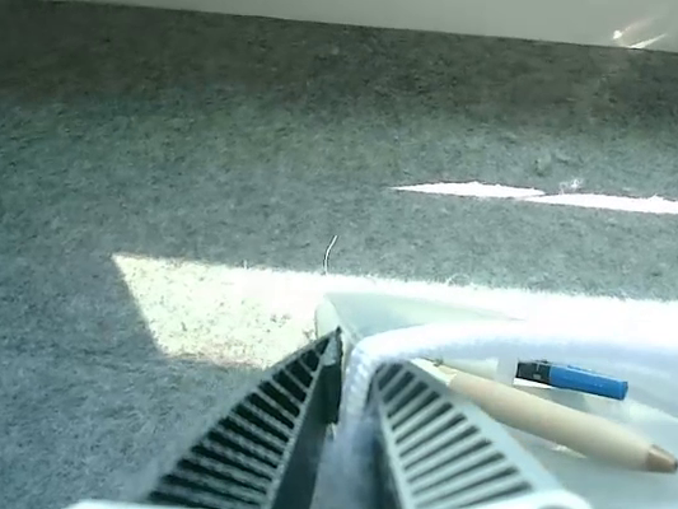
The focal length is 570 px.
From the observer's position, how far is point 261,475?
9.1cm

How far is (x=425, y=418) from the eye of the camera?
101 mm

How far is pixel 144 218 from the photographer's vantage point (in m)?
0.351

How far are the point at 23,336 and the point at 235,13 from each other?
294mm

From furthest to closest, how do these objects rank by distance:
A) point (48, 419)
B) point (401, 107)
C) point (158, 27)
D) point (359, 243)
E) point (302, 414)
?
point (158, 27), point (401, 107), point (359, 243), point (48, 419), point (302, 414)

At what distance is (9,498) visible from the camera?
0.861 ft

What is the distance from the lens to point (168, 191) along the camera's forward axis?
362 millimetres

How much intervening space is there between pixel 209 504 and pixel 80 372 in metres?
0.240

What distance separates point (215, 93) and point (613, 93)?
289mm

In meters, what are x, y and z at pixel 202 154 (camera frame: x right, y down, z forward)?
(-0.089, -0.065, 0.380)

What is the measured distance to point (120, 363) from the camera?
0.298 m

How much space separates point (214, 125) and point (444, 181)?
6.30 inches

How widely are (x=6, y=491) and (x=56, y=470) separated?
22mm

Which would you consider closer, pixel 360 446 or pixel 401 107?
pixel 360 446

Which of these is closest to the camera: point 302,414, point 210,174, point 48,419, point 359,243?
point 302,414

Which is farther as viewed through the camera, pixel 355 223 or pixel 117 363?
pixel 355 223

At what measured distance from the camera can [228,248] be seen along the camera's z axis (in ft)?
1.111

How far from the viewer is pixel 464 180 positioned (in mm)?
369

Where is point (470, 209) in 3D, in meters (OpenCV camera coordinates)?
(0.082, -0.028, 0.356)

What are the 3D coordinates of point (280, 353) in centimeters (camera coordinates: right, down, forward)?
(-3.1, 5.2, 30.1)

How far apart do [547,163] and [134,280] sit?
0.882 ft

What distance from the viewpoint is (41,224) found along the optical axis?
34.8 cm

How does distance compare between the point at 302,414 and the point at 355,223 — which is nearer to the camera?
the point at 302,414
